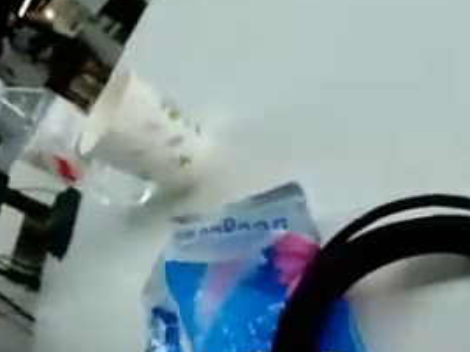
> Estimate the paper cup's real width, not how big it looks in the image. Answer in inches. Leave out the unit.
2.1
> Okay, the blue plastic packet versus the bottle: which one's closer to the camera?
blue plastic packet
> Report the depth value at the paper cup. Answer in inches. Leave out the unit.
8.7
